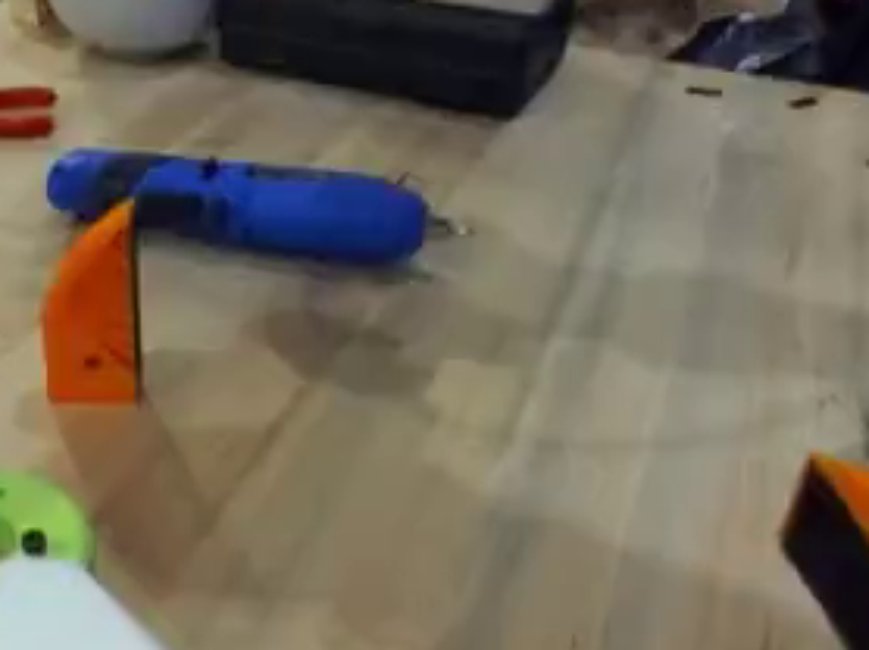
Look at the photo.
Determine the physical width of the blue screwdriver. roughly 4 centimetres
Find the distance between the blue screwdriver and the camera. About 58 centimetres from the camera.
If you measured the blue screwdriver with a tape, what would you get along its longest side? Around 20 centimetres, longest side.
